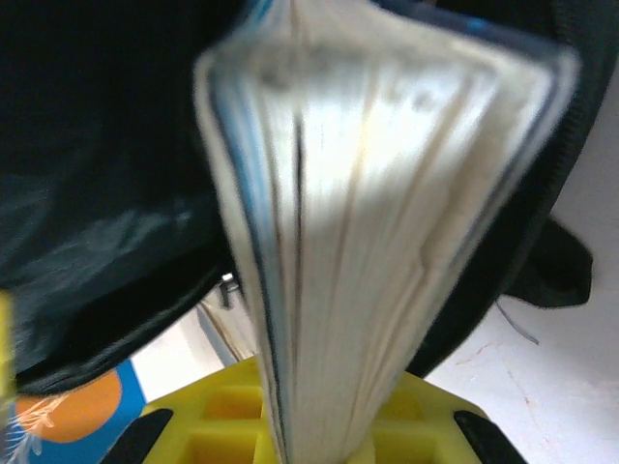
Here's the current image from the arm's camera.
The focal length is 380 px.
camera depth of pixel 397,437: 6 centimeters
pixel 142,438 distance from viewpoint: 6 centimeters
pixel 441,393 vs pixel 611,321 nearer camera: pixel 441,393
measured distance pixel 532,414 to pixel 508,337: 5 centimeters
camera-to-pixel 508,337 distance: 21 centimeters
